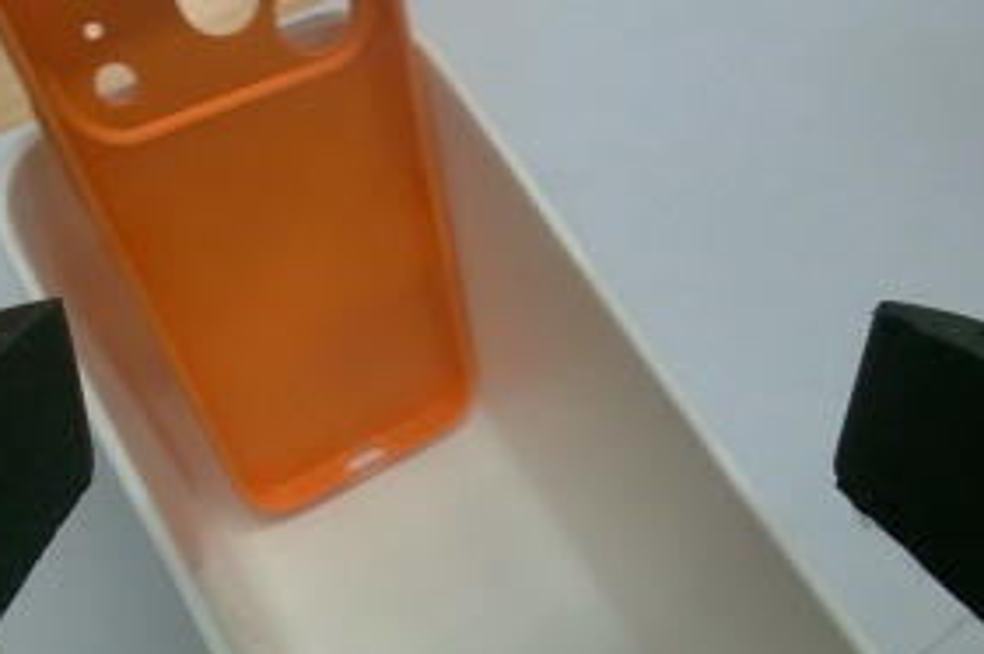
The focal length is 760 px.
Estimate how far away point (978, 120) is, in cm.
29.3
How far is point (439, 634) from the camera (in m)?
0.210
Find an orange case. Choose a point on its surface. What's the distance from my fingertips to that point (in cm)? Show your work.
Where the fingertips would meet: pixel (447, 359), depth ≈ 10.8 cm
Orange case: pixel (257, 180), depth ≈ 16.6 cm
Ahead = object depth − fingertip depth = 16.6 − 10.8 = 5.8 cm
Right of the fingertips ≈ -3.9 cm
Down from the fingertips ≈ -4.2 cm
Total distance = √(ahead² + right² + down²) = √(5.8² + (-3.9)² + (-4.2)²) = 8.2 cm
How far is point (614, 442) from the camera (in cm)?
17.0
